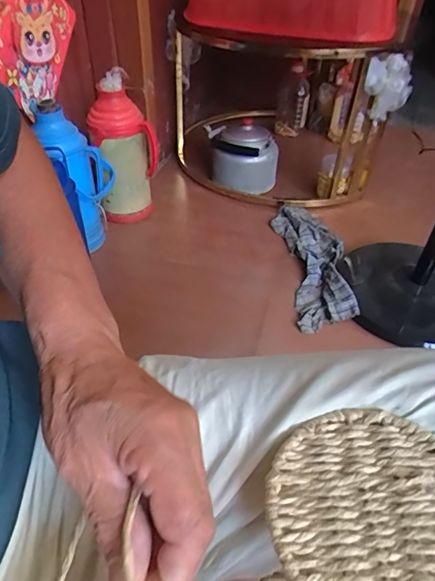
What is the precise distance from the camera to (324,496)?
24.8 cm

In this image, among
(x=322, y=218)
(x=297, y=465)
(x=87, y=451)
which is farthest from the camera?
(x=322, y=218)

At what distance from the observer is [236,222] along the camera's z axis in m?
1.35

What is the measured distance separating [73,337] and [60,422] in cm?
5.4

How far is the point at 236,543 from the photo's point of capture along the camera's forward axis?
285 mm

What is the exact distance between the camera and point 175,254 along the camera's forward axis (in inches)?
50.96

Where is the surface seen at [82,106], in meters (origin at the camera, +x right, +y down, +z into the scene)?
(-0.407, -0.552, 1.280)

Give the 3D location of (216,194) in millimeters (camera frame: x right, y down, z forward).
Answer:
(-4, -318, 1436)

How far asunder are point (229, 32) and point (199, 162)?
0.40 m

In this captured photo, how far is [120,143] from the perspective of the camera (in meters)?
1.12

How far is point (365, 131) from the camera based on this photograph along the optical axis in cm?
130.3

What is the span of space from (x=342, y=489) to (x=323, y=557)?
37mm

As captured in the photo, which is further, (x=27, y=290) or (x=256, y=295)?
(x=256, y=295)

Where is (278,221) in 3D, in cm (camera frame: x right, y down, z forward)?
(18.0, -20.7, 129.6)

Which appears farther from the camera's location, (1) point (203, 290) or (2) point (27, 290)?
(1) point (203, 290)

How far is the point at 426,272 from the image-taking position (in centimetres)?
102.2

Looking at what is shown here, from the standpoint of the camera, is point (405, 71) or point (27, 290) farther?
point (405, 71)

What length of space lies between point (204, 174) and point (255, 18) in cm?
47.4

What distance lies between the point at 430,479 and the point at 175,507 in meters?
0.14

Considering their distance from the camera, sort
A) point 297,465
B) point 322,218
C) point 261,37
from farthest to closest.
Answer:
point 322,218 → point 261,37 → point 297,465

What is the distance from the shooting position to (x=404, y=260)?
1.11 meters

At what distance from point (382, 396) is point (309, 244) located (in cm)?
96.4

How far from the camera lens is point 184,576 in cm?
19.2
